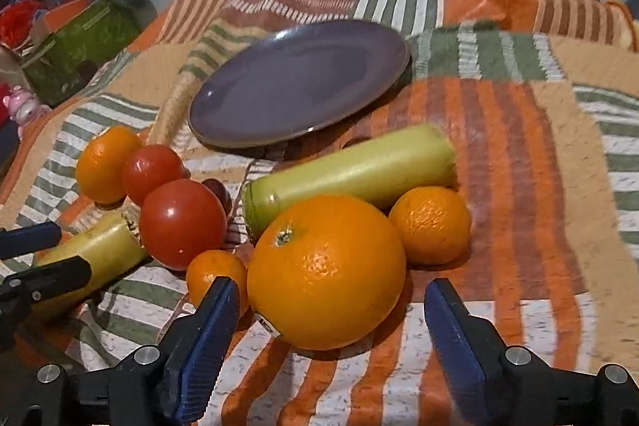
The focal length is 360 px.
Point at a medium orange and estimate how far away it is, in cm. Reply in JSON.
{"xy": [430, 224], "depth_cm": 14.4}
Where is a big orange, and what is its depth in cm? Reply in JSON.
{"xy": [326, 272], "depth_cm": 11.7}
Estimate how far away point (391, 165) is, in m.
0.166
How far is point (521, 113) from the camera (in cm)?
19.9
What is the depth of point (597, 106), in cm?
19.5
